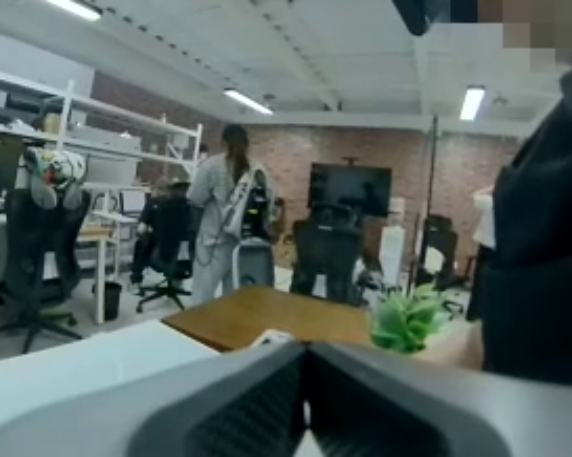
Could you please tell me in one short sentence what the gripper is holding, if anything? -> The gripper does not appear to be holding anything.
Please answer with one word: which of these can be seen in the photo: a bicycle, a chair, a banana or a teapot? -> Chair
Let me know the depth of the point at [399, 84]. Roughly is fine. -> 3.8 m
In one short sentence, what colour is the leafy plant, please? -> The leafy plant is green.
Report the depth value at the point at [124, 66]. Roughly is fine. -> 3.3 m
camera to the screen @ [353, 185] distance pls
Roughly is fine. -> 4.3 m
